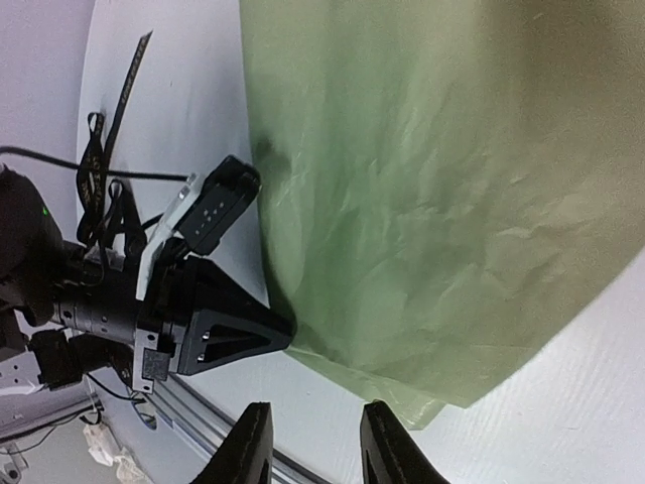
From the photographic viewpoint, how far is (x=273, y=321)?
0.766ft

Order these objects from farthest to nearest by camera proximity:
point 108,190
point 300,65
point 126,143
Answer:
point 108,190, point 126,143, point 300,65

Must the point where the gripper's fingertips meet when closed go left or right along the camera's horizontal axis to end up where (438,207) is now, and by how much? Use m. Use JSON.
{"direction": "right", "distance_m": 0.060}

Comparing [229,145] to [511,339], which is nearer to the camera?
[511,339]

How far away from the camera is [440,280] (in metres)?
0.17

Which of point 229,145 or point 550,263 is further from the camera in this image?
point 229,145

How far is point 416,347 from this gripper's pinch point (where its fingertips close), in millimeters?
106

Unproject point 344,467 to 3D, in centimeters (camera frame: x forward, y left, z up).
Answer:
(24.7, -2.4, -18.6)

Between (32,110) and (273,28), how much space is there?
53.6 cm

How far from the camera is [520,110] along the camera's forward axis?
0.14 meters

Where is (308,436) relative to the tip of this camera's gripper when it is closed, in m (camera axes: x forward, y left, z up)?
(0.169, 0.007, -0.112)

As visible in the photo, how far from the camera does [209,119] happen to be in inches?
10.76

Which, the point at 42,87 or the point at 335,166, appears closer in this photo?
the point at 335,166

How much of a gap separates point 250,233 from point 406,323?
0.14 metres

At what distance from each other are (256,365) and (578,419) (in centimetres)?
24.7

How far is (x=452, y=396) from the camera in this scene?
18.3 centimetres

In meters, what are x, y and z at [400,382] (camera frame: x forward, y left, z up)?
(0.196, -0.052, -0.085)

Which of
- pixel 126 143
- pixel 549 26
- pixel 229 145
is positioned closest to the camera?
pixel 549 26

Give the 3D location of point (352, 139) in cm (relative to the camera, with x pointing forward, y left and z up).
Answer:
(18.2, -2.0, 5.6)

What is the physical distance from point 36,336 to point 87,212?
0.20 metres

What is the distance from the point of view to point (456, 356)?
174 mm

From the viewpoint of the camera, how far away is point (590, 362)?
0.14 meters

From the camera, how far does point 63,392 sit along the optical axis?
1.931 feet

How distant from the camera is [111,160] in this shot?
40.9 cm

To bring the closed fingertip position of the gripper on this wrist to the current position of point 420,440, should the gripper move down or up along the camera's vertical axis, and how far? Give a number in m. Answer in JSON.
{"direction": "down", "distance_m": 0.082}

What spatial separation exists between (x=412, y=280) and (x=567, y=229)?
0.09 meters

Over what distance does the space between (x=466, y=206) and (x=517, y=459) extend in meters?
0.16
